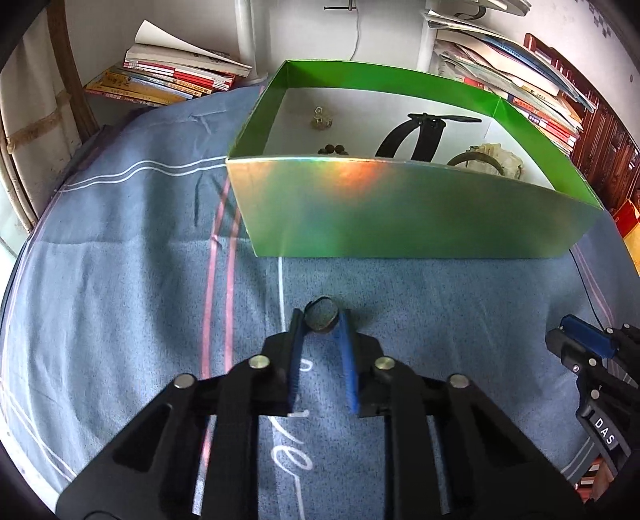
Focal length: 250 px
How much further from the camera does the small pale charm at 320,119 appear to be than the blue-grey striped cloth at 140,260? Use inches.
Estimated 3.8 inches.

How much further from the camera does the small round dark stone-like disc at 320,319 appear to be than the spot at 275,195? Use inches.
Estimated 0.9 inches.

How much further from the camera does the spot at 469,231 appear to be than the spot at 215,409? Use inches.
Estimated 2.5 inches.

How much further from the camera does the spot at 228,77 appear to be than the open shiny green cardboard box at 400,208? Use inches.
Estimated 7.5 inches.

Which is the more faraway one, the spot at 495,102 or the spot at 318,439?
The farther one is the spot at 495,102.

